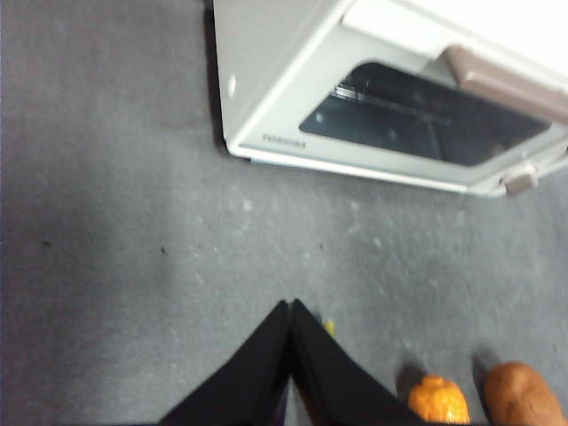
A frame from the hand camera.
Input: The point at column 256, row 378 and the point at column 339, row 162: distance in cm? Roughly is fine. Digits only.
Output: 32
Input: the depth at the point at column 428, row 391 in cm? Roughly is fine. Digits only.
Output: 34
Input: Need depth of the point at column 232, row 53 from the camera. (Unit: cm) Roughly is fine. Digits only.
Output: 33
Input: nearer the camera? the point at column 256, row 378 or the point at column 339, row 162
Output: point at column 256, row 378
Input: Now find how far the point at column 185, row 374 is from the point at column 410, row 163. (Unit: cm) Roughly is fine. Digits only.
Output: 28
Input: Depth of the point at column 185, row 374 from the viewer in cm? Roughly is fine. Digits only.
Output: 28
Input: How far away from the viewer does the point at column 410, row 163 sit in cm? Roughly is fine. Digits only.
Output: 40
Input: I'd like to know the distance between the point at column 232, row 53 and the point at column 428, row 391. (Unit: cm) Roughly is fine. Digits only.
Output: 32
